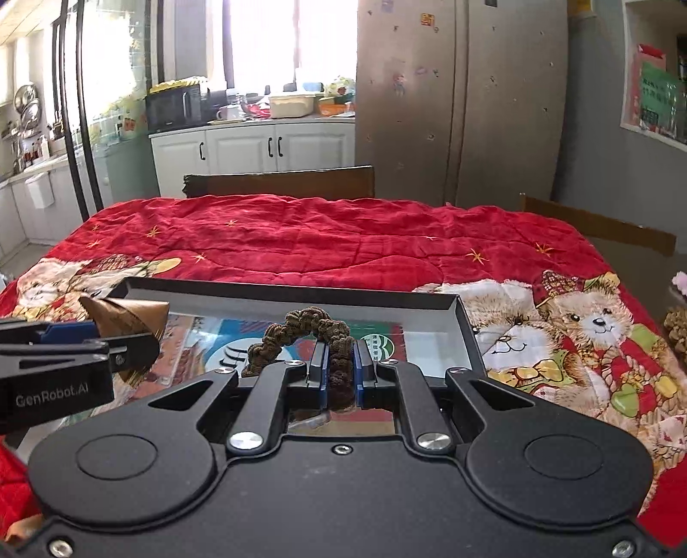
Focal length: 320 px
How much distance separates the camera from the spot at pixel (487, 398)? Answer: I'd say 77 millimetres.
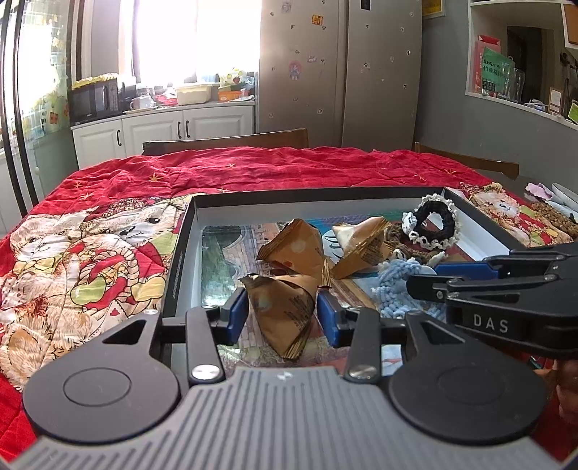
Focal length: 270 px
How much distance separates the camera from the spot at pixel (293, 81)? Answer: I'd say 1205 millimetres.
